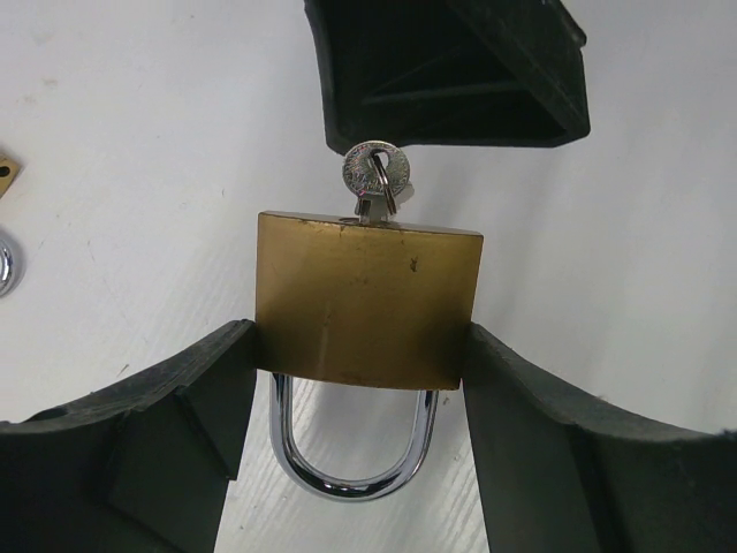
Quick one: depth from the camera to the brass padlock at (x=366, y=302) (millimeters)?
128 millimeters.
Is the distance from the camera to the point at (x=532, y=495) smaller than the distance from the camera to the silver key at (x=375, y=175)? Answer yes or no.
Yes.
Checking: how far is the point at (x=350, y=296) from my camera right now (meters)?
0.128 meters.
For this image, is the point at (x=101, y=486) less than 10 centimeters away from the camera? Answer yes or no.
Yes.
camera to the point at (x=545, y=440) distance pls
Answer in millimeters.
72 millimeters.
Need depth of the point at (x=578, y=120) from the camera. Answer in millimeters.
92 millimeters.
